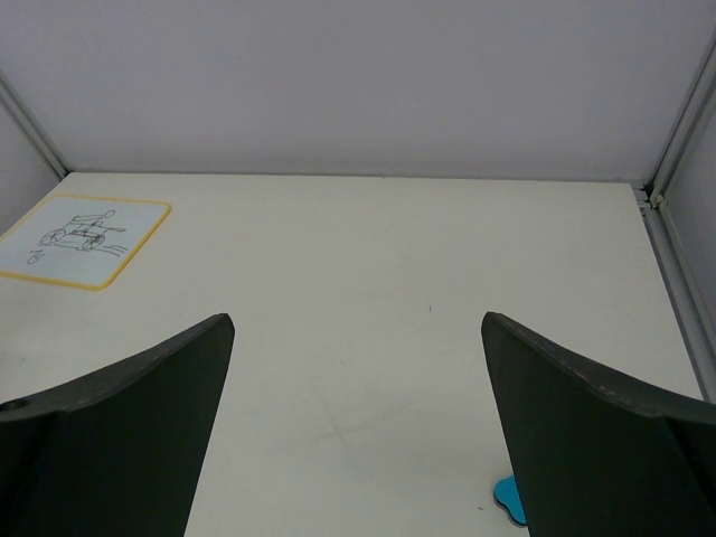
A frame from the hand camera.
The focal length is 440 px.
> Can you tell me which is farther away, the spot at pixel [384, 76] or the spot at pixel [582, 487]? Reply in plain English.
Between the spot at pixel [384, 76] and the spot at pixel [582, 487], the more distant from the lens is the spot at pixel [384, 76].
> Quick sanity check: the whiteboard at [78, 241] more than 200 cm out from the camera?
No.
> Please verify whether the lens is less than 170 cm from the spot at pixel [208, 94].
Yes.
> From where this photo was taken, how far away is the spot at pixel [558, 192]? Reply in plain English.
In this image, the depth of the spot at pixel [558, 192] is roughly 70.6 cm.
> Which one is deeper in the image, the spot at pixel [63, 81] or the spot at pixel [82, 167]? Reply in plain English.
Of the spot at pixel [82, 167] and the spot at pixel [63, 81], the more remote from the camera is the spot at pixel [82, 167].
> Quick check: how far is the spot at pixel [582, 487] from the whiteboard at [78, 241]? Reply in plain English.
A string stretched from the spot at pixel [582, 487] to the whiteboard at [78, 241] would measure 87.7 cm.
